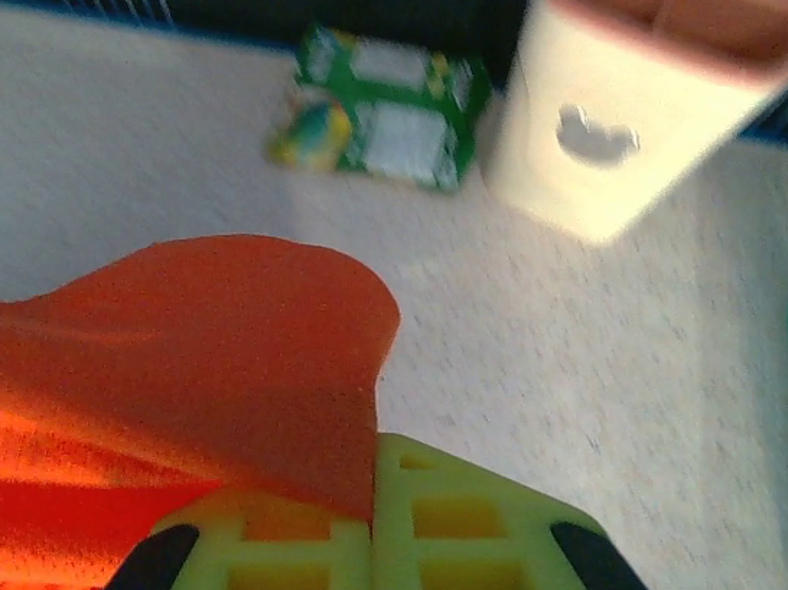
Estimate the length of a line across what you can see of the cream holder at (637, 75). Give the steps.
Physical size ≈ 12.4 cm
Edge pixels: (522, 36), (776, 97)
Size in the image = √((776 - 522)² + (97 - 36)²) = 261 px
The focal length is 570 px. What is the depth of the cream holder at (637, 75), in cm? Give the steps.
Depth = focal length × physical size / size in the image = 570 × 12.4 / 261 = 27.1 cm
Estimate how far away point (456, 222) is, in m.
0.45
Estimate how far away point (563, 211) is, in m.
0.42
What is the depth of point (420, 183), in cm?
46.2
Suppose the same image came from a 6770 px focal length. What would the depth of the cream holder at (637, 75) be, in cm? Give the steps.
Depth = focal length × physical size / size in the image = 6770 × 12.4 / 261 = 321.6 cm
